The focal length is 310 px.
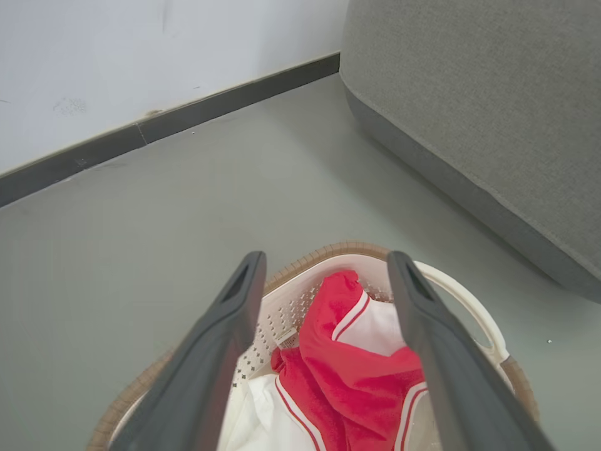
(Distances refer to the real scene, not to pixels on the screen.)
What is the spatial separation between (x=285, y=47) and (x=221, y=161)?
0.28 m

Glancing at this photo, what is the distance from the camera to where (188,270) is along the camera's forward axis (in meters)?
0.47

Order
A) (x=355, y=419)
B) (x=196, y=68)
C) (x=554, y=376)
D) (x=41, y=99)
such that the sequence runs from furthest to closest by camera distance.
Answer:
(x=196, y=68), (x=41, y=99), (x=554, y=376), (x=355, y=419)

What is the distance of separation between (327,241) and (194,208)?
232 millimetres

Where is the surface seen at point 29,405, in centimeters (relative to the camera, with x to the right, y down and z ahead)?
(-32.4, 21.5, 36.7)

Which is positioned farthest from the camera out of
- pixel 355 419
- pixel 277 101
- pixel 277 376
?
pixel 277 101

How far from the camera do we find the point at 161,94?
0.58m

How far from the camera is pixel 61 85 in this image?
1.588ft

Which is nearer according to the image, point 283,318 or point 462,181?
point 283,318

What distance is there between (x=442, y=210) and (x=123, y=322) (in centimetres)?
53.7

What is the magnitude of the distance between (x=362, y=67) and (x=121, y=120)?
0.43m

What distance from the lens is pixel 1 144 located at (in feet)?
1.61

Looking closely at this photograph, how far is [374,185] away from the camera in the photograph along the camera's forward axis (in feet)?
1.87

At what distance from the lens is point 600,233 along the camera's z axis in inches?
11.32

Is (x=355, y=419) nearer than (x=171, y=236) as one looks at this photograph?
Yes

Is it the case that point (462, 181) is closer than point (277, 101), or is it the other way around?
point (462, 181)

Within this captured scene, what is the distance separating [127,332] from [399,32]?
0.54 m

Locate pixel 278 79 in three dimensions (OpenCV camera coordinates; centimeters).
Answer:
(-4.7, -32.8, 69.9)

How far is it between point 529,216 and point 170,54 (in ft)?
2.00

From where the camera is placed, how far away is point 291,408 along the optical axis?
0.29m

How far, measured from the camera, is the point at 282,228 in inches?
20.25

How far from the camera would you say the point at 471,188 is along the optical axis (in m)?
0.41

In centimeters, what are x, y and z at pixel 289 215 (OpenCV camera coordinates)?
(-1.8, -1.8, 53.2)
